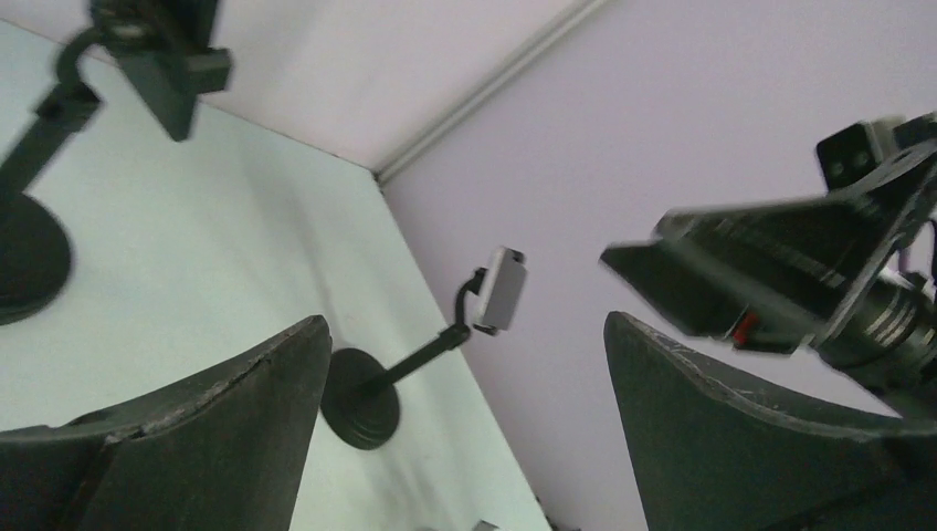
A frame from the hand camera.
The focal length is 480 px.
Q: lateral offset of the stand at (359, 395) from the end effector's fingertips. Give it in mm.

115 mm left

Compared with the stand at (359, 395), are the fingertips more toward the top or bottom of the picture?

top

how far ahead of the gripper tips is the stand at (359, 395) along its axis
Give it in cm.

roughly 13.1 cm

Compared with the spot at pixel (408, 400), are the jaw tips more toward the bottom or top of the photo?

top

